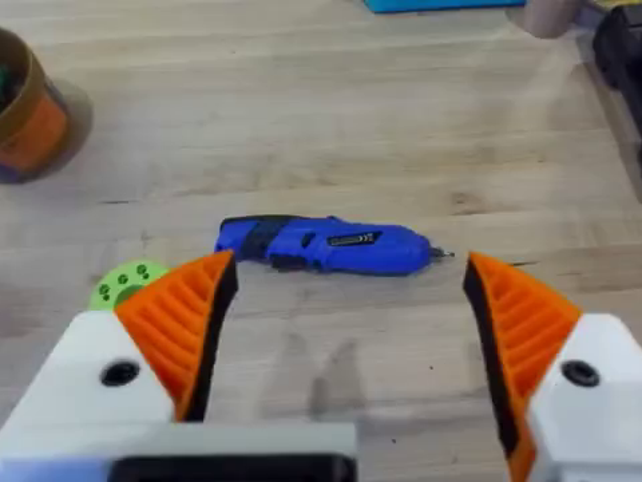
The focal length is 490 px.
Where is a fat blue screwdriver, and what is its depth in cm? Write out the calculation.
Position in the image: (300, 243)
Edges: (219, 238), (444, 251)
Apparent size = √((444 − 219)² + (251 − 238)²) = 225 px
Real size ≈ 22.2 cm
Depth = focal length × real size / apparent size = 490 × 22.2 / 225 = 48.3 cm
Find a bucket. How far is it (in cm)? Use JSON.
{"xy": [8, 149], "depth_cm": 48.5}
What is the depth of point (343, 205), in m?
0.519
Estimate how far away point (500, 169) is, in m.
0.531
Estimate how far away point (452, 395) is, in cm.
44.5
